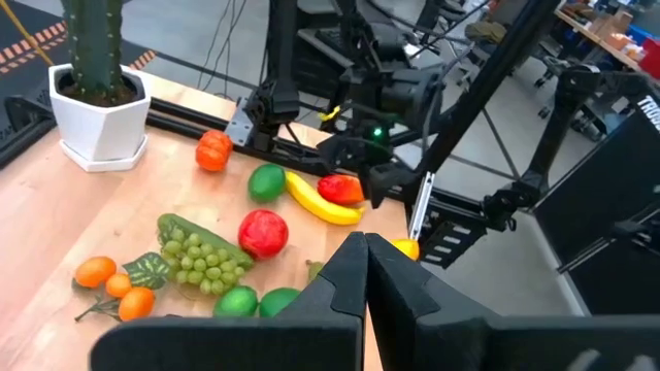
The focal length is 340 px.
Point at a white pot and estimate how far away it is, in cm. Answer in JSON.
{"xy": [101, 132], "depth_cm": 51.0}
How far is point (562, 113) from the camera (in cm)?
66.3
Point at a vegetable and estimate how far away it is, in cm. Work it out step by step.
Location: (213, 147)
Edges: (206, 169), (221, 131)
Size in pixels = sqrt((221 - 206)^2 + (169 - 131)^2) = 41 px
Physical size ≈ 7.6 cm
Depth = focal length * physical size / size in pixels = 340 * 7.6 / 41 = 63.0 cm
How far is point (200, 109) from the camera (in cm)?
77.5
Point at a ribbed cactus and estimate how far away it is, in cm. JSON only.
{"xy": [93, 15], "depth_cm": 42.2}
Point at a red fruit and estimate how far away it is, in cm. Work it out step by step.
Location: (262, 230)
Edges: (243, 221), (283, 247)
Size in pixels = sqrt((283 - 243)^2 + (247 - 221)^2) = 48 px
Physical size ≈ 7.6 cm
Depth = focal length * physical size / size in pixels = 340 * 7.6 / 48 = 53.8 cm
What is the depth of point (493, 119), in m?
3.595
